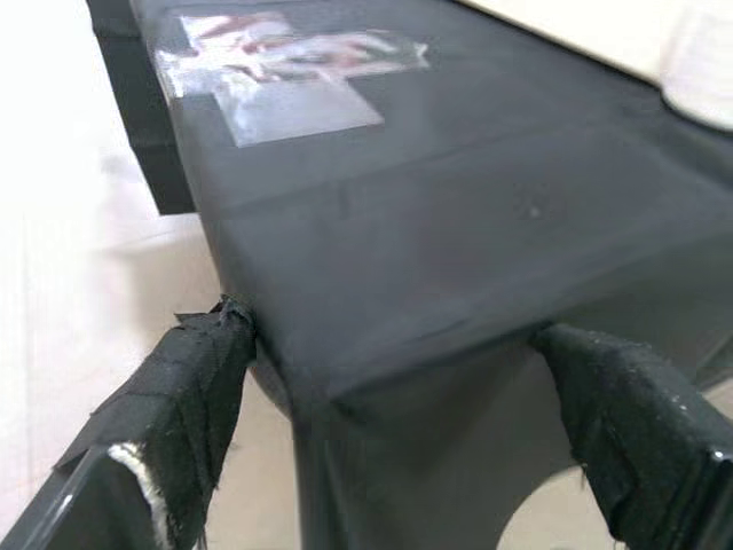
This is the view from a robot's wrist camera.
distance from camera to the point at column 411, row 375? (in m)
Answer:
0.094 metres.
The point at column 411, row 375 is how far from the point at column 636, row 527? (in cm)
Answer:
4.4 centimetres.
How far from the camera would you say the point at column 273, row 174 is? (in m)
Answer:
0.138 metres.
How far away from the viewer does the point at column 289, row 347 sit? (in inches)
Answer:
3.6 inches.
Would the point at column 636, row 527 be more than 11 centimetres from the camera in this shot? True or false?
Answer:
False.
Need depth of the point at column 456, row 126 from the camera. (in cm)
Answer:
17.4 centimetres.
